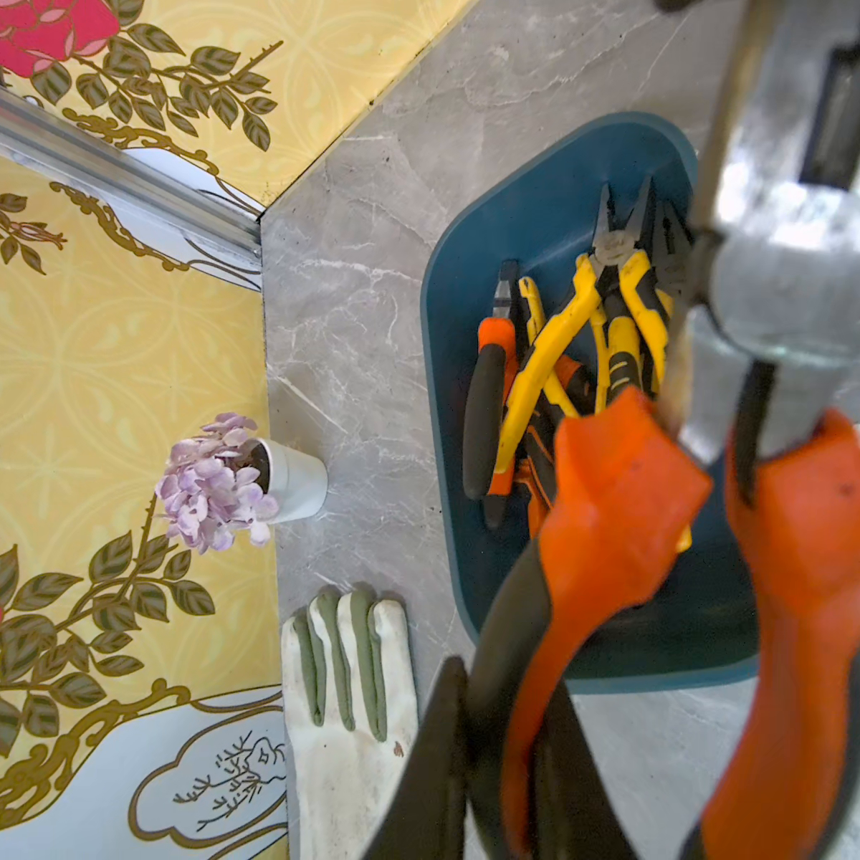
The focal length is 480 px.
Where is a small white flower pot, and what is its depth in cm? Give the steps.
Pixel: (297, 488)
Opposite edges: (291, 448), (302, 518)
Span in pixels = √((302 - 291)² + (518 - 448)²) = 71 px
True span ≈ 5.7 cm
Depth = focal length · true span / span in pixels = 480 · 5.7 / 71 = 38.5 cm
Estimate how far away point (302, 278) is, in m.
0.513
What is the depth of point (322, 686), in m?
0.378
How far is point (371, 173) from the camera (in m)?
0.467
